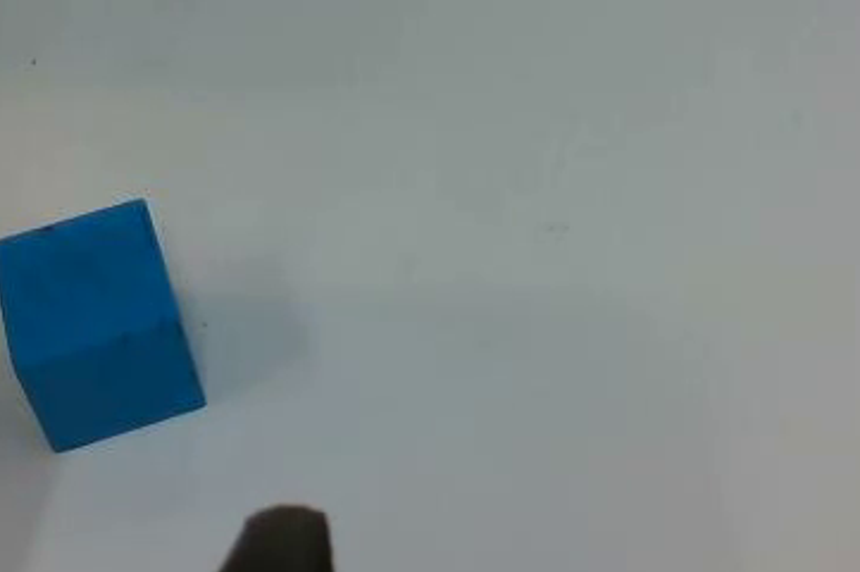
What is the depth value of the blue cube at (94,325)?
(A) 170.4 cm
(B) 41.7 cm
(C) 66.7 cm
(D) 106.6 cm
(B) 41.7 cm
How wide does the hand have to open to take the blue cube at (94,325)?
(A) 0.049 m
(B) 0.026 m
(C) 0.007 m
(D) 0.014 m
(A) 0.049 m
